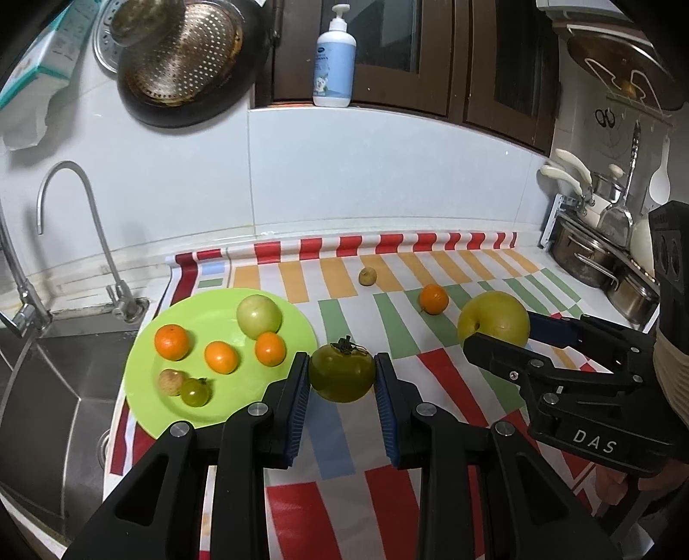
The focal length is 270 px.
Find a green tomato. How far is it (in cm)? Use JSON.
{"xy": [341, 374], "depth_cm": 10.4}
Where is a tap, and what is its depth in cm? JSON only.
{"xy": [123, 298], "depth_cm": 29.6}
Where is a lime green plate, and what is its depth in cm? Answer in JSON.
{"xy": [202, 310], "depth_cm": 30.5}
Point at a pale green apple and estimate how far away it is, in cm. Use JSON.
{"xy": [259, 316], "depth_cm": 26.4}
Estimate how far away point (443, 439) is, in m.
0.06
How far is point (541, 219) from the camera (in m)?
0.56
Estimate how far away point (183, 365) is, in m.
0.24
